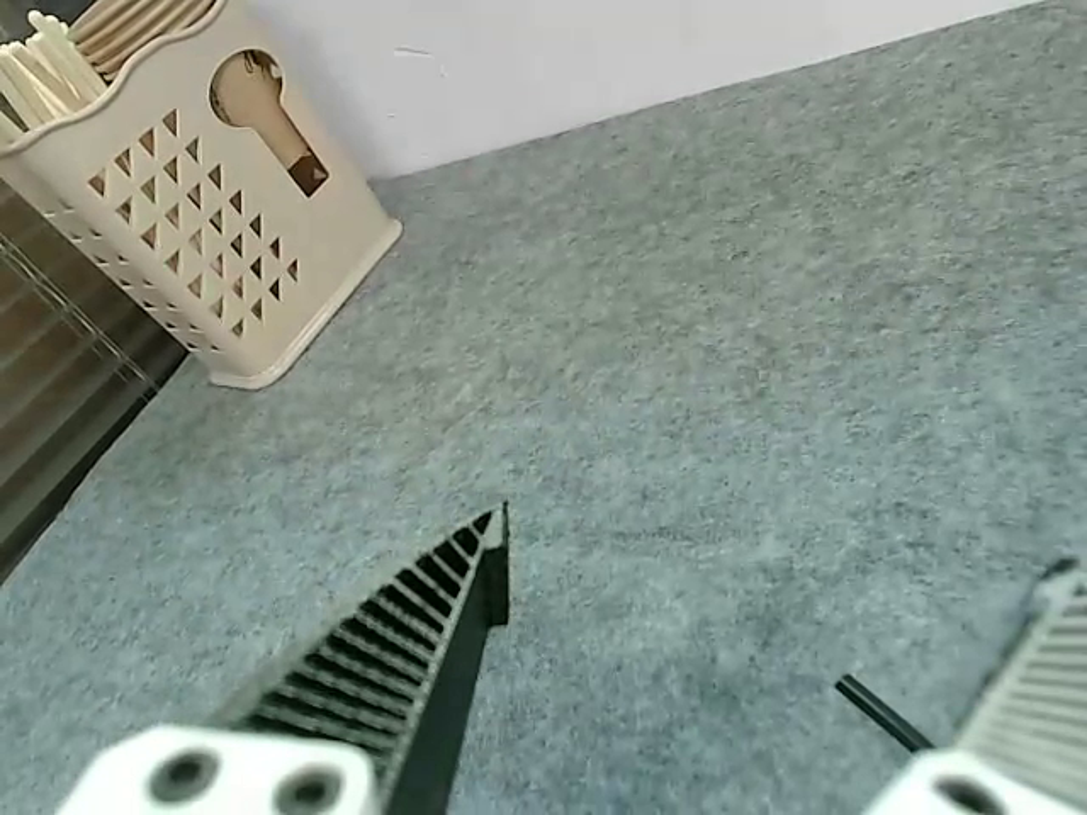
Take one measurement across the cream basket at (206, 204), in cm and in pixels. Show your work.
Physical span ≈ 13.6 cm
Opposite edges: (116, 282), (325, 131)
Span in the image = √((325 − 116)² + (282 − 131)²) = 258 px
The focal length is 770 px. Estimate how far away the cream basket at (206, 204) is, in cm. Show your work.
Distance from the camera = focal length × physical span / span in the image = 770 × 13.6 / 258 = 40.6 cm
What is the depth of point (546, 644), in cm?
22.4
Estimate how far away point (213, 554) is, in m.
0.328
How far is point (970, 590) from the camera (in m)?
0.182
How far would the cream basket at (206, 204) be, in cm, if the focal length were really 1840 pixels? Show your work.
Distance from the camera = focal length × physical span / span in the image = 1840 × 13.6 / 258 = 97.0 cm
